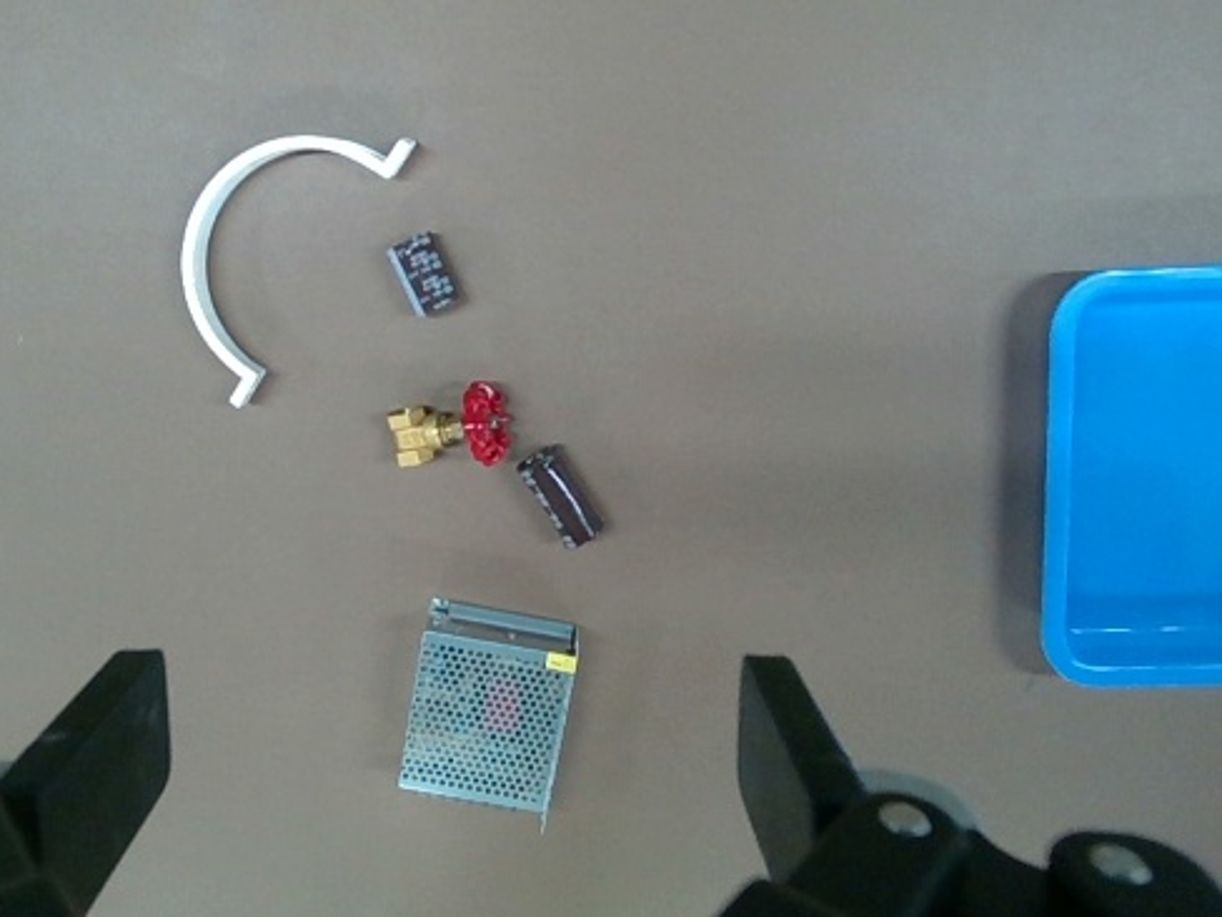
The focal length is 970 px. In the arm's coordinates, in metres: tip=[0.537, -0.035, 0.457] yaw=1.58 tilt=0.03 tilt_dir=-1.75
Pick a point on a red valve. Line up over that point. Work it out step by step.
Red valve: pixel (487, 419)
Going straight down, the gripper lands at: (519, 378)
Gap right in the picture ~ -0.019 m
Gap up in the picture ~ -0.020 m
Picture right, in the arm's axes = (cos(yaw), sin(yaw)) = (cos(1.58), sin(1.58)) = (-0.009, 1.000)
Picture up, in the arm's axes = (-sin(yaw), cos(yaw)) = (-1.000, -0.009)
Move = gap right * picture right + gap up * picture up = -0.019 * (-0.009, 1.000) + (-0.020) * (-1.000, -0.009) = (0.020, -0.019) m
Goal = tip + move = (0.537, -0.035) + (0.020, -0.019) = (0.557, -0.054) m
Distance to move = sqrt(0.020**2 + (-0.019)**2) = 0.028 m
Lined up to begin with (within 0.02 m)? 0.028 >= 0.02, so no
